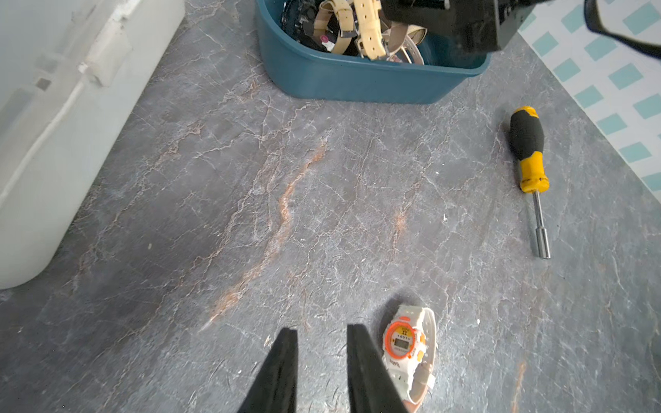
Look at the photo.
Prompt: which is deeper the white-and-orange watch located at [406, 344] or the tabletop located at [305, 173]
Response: The tabletop.

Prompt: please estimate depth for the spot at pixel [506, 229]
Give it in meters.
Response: Around 0.299 m.

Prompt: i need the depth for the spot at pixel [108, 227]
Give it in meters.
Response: Around 0.169 m.

